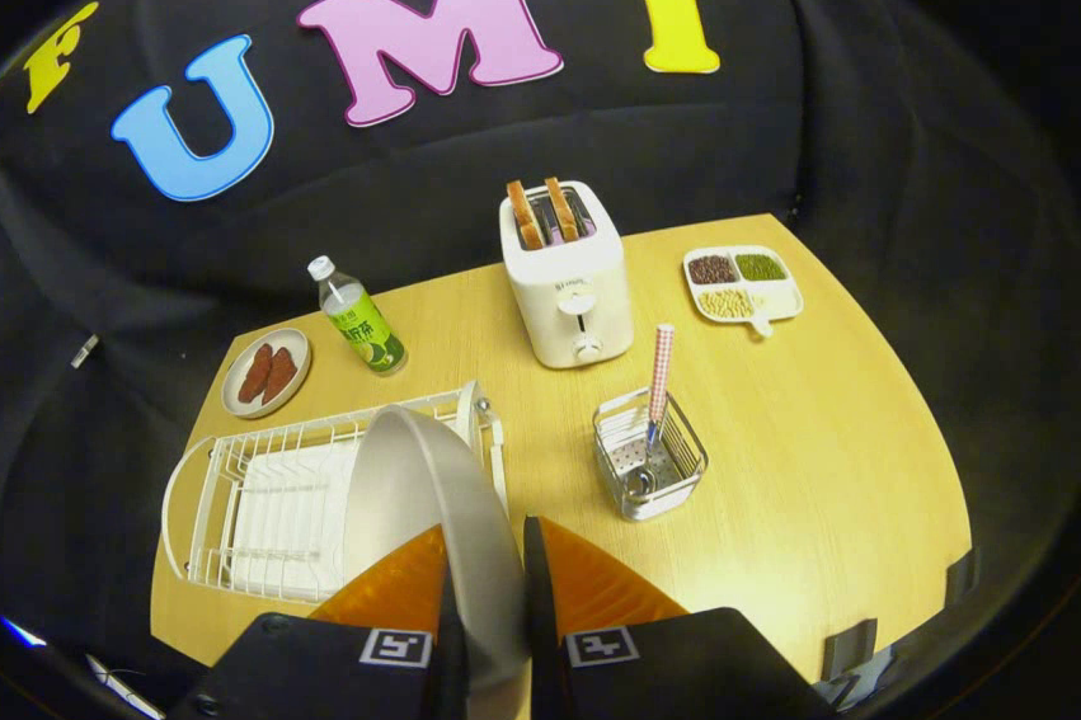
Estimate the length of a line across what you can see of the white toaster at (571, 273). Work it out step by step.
Physical span ≈ 11.2 cm
Edge pixels: (511, 285), (623, 263)
Apparent span = √((623 − 511)² + (285 − 263)²) = 114 px
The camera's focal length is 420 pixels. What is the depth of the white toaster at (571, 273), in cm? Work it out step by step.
Depth = focal length × physical span ÷ apparent span = 420 × 11.2 ÷ 114 = 41.3 cm
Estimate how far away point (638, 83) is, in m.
0.521
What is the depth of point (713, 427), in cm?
38.7
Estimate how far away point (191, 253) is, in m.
0.633
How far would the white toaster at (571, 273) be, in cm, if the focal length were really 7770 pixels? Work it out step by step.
Depth = focal length × physical span ÷ apparent span = 7770 × 11.2 ÷ 114 = 763.4 cm
